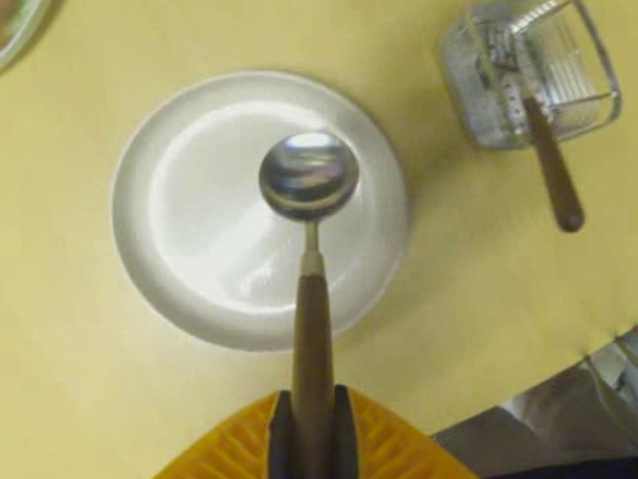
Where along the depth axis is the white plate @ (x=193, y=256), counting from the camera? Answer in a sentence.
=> Seen from the camera, the white plate @ (x=193, y=256) lies at a depth of 0.356 metres.
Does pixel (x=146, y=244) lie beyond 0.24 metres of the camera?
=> yep
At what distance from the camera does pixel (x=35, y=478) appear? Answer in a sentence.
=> Measured from the camera, pixel (x=35, y=478) is 0.409 metres away.
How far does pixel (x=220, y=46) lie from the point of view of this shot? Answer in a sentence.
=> The scene depth at pixel (x=220, y=46) is 0.339 metres.
